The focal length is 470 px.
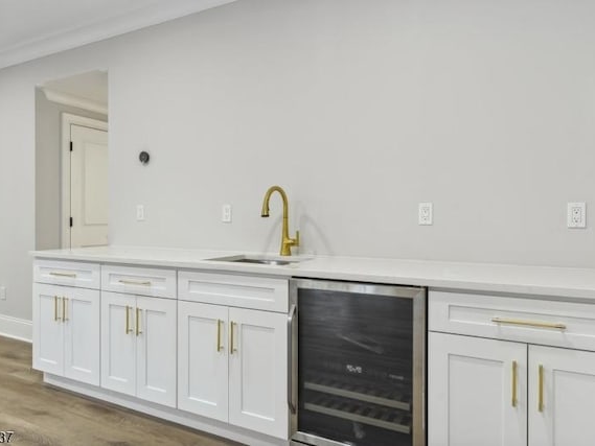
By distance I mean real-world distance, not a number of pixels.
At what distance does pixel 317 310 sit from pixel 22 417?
182 centimetres

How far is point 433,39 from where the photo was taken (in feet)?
7.85

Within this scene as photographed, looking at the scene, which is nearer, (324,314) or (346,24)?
(324,314)

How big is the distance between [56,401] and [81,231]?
2.16m

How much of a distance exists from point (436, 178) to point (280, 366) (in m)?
1.20

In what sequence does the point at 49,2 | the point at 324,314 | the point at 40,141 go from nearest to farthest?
1. the point at 324,314
2. the point at 49,2
3. the point at 40,141

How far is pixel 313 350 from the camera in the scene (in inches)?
81.8

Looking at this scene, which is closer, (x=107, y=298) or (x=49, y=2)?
(x=107, y=298)

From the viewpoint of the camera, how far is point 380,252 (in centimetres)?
254

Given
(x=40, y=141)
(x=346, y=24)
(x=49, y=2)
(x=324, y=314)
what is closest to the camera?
(x=324, y=314)

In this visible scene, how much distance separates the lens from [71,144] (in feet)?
14.6

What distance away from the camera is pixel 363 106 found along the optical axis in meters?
2.56

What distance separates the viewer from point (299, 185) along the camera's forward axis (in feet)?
9.02

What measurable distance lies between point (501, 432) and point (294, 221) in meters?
1.51

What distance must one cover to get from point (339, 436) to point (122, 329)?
4.42 feet

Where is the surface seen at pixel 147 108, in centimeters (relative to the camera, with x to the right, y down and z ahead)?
(-106, -82, 335)

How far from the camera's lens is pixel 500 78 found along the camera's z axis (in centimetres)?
224

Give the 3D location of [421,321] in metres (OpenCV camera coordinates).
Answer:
(0.48, 0.38, 1.84)

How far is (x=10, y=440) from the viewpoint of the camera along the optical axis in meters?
2.31

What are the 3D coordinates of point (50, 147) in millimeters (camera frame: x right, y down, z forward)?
(-2226, -679, 4243)

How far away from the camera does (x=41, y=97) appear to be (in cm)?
411

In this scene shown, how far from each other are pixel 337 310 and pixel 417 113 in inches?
44.0

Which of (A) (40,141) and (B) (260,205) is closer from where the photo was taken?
(B) (260,205)
